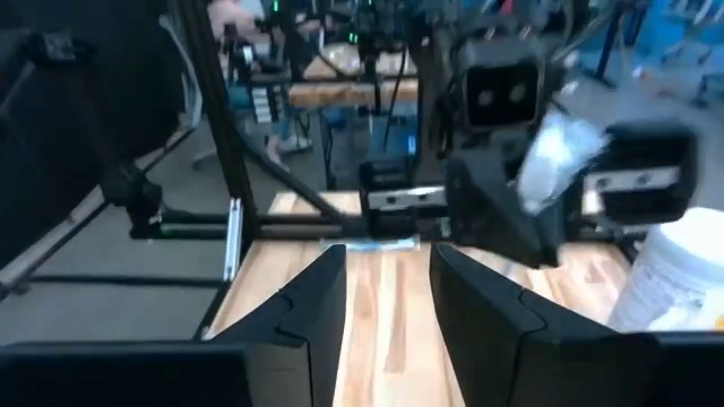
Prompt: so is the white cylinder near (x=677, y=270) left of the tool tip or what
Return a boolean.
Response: False

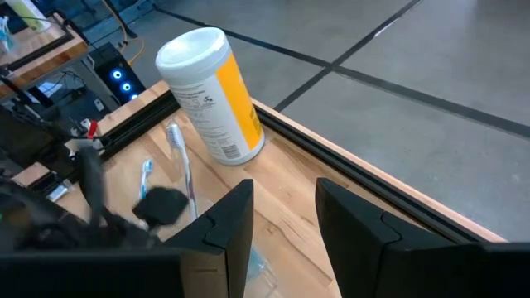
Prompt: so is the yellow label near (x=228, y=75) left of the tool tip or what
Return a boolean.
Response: True

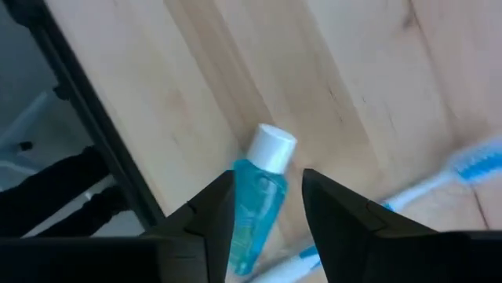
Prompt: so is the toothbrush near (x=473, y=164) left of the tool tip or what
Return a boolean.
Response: False

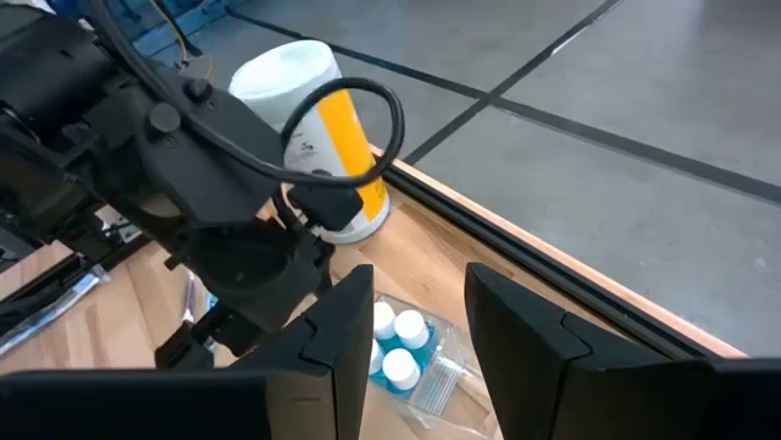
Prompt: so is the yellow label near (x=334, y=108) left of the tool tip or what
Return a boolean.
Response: True

